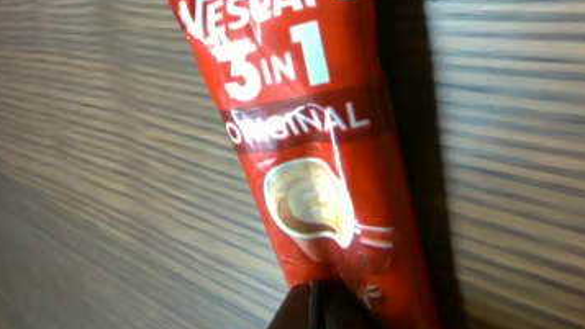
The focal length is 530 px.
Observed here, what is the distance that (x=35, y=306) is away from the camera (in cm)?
22.1

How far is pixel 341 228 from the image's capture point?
0.267 ft

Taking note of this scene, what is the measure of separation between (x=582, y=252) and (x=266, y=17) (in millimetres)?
53

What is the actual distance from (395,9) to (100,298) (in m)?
0.14

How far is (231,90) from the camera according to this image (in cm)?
8.3

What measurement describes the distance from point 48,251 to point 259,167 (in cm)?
13.8

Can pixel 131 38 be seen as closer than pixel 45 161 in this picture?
Yes

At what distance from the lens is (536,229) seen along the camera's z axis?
0.07 metres

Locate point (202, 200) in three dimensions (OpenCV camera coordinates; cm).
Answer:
(-2.0, 0.8, 12.1)

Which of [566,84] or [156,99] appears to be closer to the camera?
[566,84]

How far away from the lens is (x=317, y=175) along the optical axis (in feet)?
0.26

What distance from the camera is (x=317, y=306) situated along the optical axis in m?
0.08

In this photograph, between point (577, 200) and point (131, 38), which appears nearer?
point (577, 200)

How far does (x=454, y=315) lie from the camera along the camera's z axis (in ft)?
0.28

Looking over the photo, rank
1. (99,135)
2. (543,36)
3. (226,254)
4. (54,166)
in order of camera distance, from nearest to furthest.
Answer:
(543,36) → (226,254) → (99,135) → (54,166)

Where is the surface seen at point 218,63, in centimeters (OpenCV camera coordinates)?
(-1.1, -1.6, 8.2)

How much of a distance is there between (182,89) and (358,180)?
0.05 m

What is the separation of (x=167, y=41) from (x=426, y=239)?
0.219ft

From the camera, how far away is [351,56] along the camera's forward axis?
72 millimetres

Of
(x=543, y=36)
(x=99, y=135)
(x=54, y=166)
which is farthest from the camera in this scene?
(x=54, y=166)

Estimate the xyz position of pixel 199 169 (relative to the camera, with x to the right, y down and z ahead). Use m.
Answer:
(-0.020, 0.001, 0.118)

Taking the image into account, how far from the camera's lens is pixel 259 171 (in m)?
0.09
